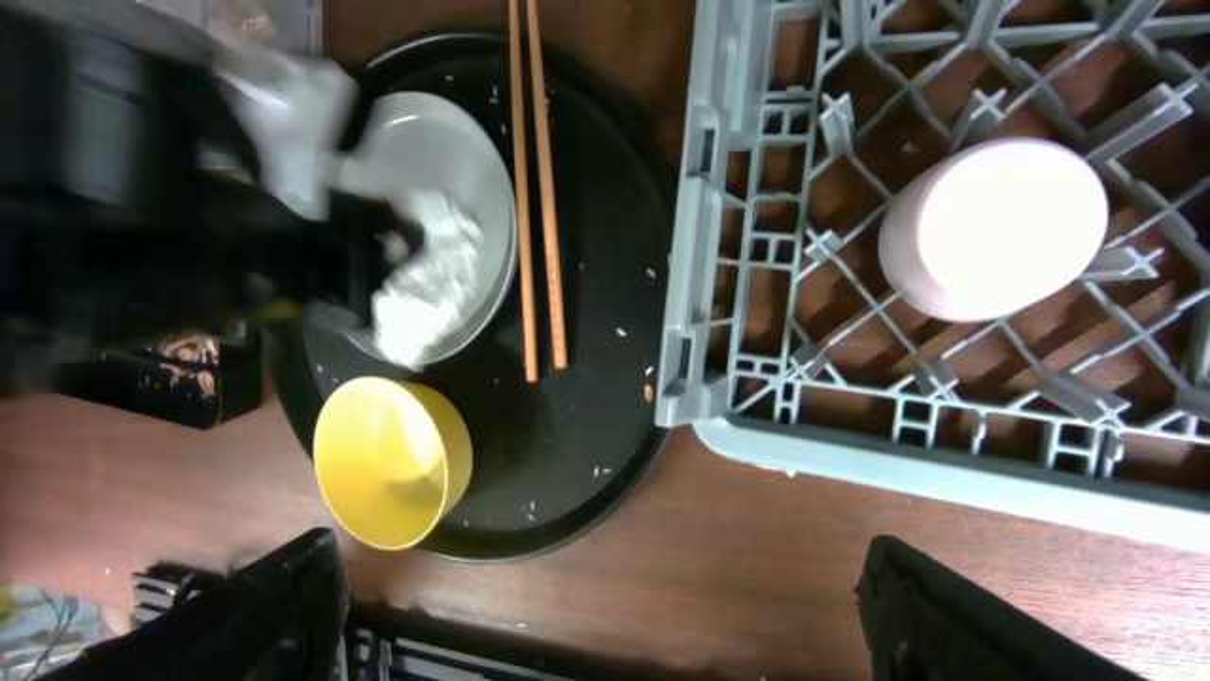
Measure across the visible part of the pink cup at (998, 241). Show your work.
Real size: about 6.2 cm
Opposite edges: (955, 154), (1031, 306)
Size in pixels = sqrt((1031 - 955)^2 + (306 - 154)^2) = 170 px
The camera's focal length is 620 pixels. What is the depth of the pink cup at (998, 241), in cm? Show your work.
Depth = focal length * real size / size in pixels = 620 * 6.2 / 170 = 22.6 cm
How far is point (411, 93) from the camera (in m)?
0.422
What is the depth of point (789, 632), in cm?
36.3
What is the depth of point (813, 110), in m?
0.316
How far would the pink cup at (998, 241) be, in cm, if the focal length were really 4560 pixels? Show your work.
Depth = focal length * real size / size in pixels = 4560 * 6.2 / 170 = 166.3 cm
